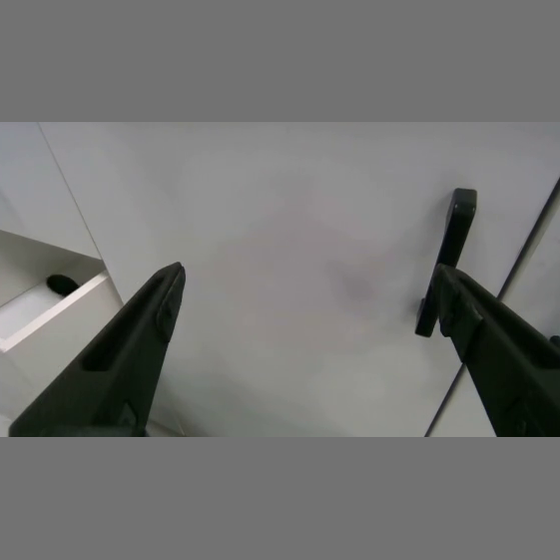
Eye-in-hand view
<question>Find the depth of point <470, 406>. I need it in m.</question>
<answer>0.255 metres</answer>
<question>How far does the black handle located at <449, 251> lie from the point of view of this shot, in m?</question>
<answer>0.174 metres</answer>
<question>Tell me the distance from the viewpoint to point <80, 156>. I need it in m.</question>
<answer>0.299 metres</answer>
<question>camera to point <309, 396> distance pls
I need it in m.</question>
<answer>0.359 metres</answer>
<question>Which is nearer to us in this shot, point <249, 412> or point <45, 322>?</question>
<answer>Point <45, 322></answer>
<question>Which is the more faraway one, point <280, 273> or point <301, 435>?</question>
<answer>Point <301, 435></answer>
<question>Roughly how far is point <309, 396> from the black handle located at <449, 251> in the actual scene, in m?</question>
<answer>0.243 metres</answer>
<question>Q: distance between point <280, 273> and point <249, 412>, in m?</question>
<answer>0.268 metres</answer>
